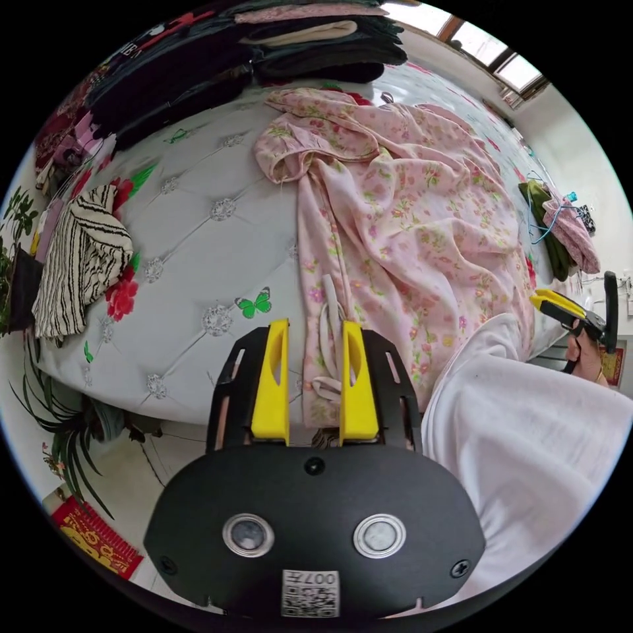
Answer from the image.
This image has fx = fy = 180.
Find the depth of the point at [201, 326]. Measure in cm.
19.2
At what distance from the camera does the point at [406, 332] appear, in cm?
19.4
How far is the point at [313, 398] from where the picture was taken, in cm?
19.4
